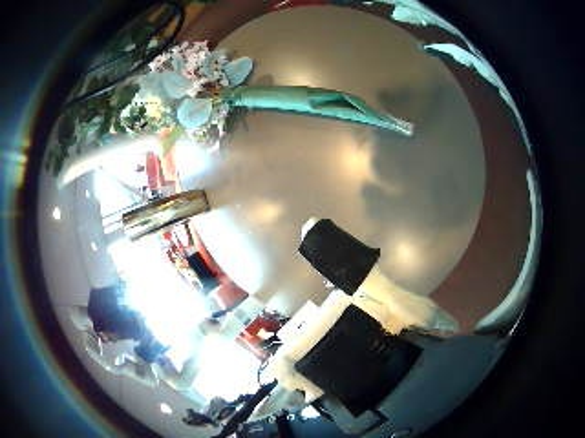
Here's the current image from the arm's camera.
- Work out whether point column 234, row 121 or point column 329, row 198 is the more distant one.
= point column 234, row 121
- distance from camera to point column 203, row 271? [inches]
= 40.6
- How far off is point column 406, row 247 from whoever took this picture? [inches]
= 6.3
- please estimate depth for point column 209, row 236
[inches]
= 20.2
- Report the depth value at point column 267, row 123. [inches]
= 8.5
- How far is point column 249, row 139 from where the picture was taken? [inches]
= 9.8
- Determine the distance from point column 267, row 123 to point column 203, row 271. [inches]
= 49.4
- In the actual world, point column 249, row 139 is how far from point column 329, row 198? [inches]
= 7.6
